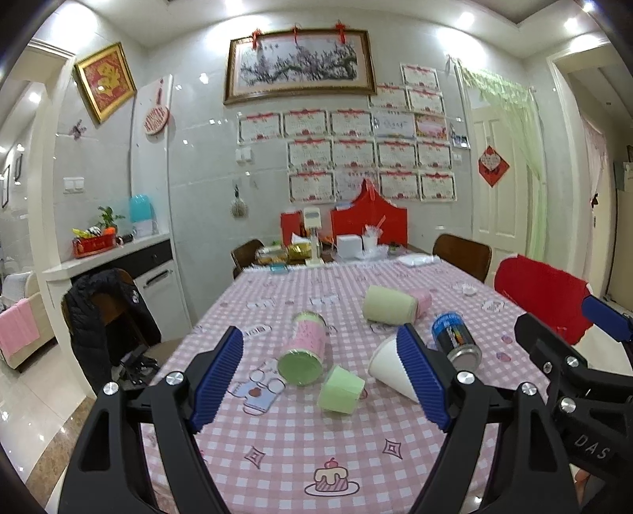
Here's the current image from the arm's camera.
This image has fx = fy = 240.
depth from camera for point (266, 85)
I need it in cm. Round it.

approximately 121 centimetres

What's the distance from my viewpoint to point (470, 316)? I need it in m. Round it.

approximately 0.48 metres

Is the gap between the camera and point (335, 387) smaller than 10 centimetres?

no

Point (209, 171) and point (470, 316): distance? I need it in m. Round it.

approximately 1.54 metres

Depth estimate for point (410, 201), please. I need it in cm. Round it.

approximately 143 centimetres

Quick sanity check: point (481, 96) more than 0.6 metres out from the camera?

yes

